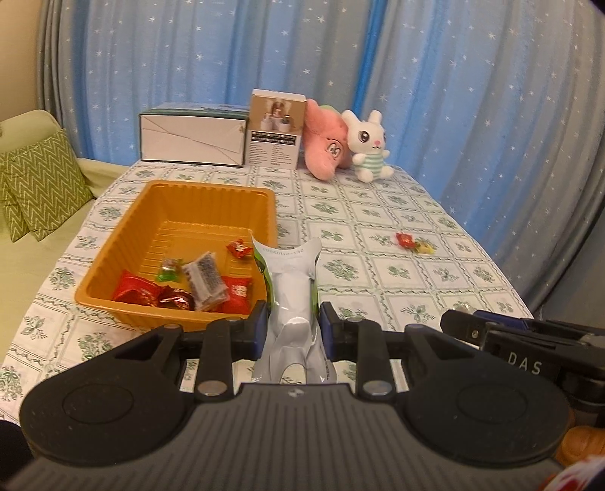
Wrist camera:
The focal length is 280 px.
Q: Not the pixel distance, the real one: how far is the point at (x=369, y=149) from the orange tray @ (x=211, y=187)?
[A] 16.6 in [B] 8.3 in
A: A
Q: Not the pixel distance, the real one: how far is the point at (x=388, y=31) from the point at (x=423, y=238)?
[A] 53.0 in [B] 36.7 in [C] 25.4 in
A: C
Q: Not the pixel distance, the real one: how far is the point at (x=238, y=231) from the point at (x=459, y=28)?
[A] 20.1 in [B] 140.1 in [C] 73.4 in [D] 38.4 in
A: D
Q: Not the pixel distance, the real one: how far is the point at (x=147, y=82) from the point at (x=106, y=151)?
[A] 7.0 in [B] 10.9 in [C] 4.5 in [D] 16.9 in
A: D
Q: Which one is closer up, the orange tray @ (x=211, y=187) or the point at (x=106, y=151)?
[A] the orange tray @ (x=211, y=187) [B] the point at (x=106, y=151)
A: A
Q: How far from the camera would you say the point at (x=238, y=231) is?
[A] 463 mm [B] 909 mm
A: A
